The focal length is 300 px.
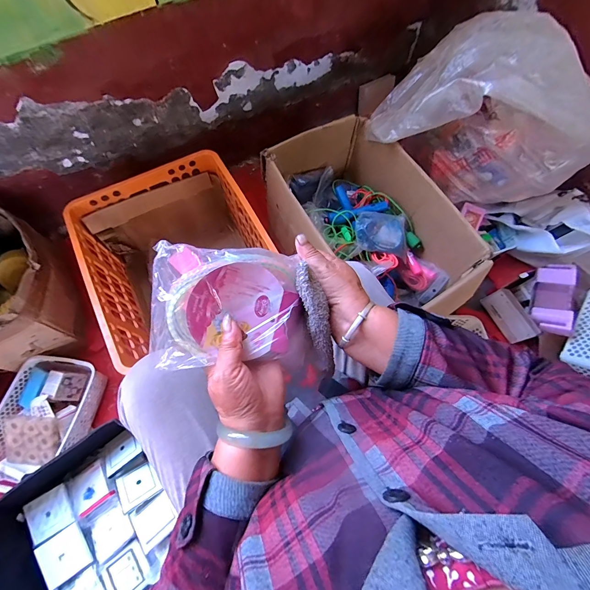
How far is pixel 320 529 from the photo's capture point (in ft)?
0.716

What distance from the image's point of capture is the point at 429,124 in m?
0.743

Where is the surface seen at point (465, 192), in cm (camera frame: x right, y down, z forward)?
(49.8, -30.1, 88.8)

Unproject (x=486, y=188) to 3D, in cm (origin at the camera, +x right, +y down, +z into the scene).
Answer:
(53.1, -29.4, 83.9)

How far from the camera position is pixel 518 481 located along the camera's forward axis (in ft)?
0.544

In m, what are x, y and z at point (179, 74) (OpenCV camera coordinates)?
(-0.312, -0.597, 0.821)

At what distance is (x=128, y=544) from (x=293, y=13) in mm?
1393

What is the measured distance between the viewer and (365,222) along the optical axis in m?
0.812

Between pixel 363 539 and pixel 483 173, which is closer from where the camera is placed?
pixel 363 539

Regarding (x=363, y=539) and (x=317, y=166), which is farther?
(x=317, y=166)

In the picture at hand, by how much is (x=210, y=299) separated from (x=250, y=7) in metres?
0.901

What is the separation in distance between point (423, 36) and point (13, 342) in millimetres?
1690

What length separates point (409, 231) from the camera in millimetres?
845

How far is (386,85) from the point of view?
123.8 cm

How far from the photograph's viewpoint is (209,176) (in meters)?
0.851

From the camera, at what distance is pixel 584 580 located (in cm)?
11.8

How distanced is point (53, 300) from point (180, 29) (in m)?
0.740

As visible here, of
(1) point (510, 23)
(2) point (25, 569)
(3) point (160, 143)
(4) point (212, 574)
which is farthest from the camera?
(3) point (160, 143)

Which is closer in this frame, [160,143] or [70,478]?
[70,478]

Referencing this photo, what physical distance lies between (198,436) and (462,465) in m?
0.314

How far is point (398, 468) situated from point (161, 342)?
23.2cm

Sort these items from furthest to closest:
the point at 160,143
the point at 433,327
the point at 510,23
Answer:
the point at 160,143 → the point at 510,23 → the point at 433,327

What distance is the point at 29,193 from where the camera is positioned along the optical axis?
0.866 meters
